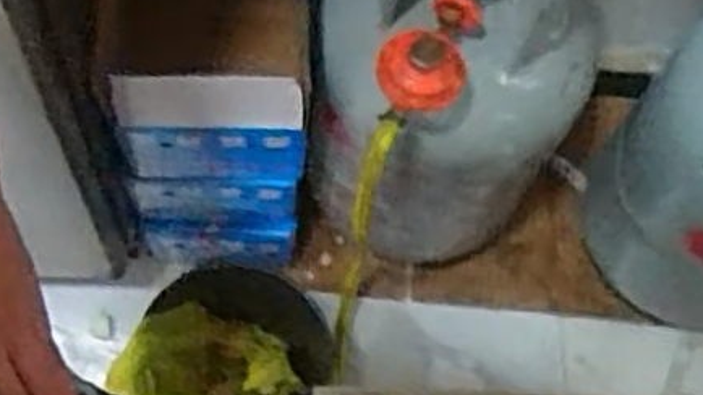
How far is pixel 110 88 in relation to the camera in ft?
3.459

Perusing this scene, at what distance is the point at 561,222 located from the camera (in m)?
1.623

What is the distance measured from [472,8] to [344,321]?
589mm

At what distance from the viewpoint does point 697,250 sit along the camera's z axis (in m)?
1.297

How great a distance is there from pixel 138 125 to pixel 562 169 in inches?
30.39

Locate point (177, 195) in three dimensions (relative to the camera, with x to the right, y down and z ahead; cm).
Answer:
(-23.1, -0.3, 132.7)

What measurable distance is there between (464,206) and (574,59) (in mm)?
238

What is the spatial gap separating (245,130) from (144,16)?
24.5 cm

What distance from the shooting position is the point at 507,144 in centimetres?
118.0

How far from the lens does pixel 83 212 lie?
4.004 ft

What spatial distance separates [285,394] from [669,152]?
60.0 centimetres

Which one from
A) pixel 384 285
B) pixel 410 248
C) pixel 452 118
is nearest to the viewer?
pixel 452 118

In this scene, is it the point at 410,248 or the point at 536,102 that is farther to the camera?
the point at 410,248

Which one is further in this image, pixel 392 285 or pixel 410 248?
pixel 392 285

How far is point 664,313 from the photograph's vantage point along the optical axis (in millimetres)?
1591

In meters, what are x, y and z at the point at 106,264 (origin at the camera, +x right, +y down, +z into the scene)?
(-0.330, 0.090, 1.337)

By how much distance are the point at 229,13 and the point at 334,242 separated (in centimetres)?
37.7

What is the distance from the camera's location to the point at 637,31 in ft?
5.070

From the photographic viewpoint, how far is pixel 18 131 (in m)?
0.946

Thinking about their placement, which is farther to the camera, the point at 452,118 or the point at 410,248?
the point at 410,248

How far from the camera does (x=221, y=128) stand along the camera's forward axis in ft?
3.734

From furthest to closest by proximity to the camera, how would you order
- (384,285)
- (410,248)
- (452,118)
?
(384,285) > (410,248) > (452,118)

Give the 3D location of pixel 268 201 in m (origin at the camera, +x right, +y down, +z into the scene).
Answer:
(-0.112, 0.006, 1.341)
